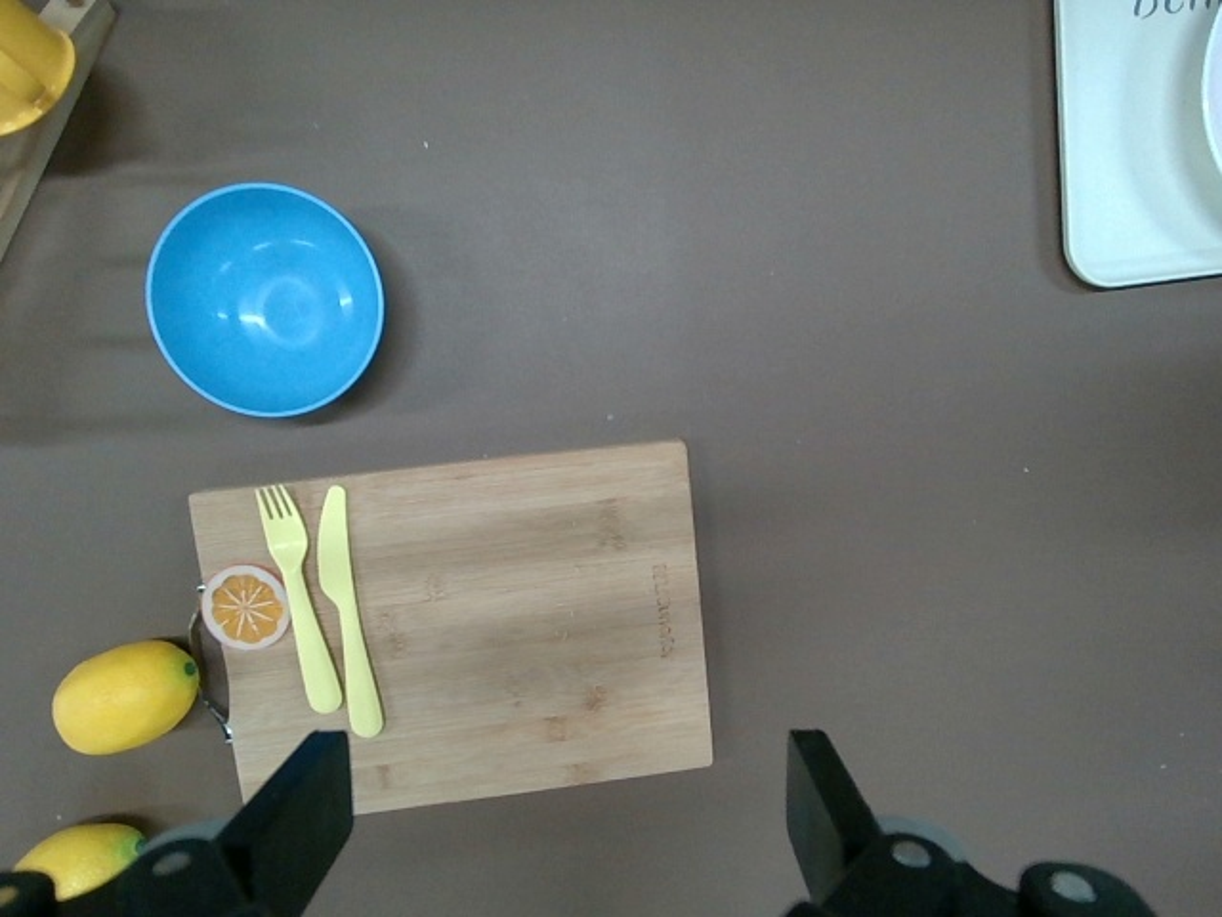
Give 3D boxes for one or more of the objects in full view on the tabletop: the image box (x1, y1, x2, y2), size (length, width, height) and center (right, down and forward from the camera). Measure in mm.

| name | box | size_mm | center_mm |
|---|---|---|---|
| yellow lemon | [52, 640, 199, 755] | [76, 59, 57] | [-304, 147, 475] |
| blue bowl | [145, 183, 384, 416] | [132, 128, 49] | [-206, -96, 459] |

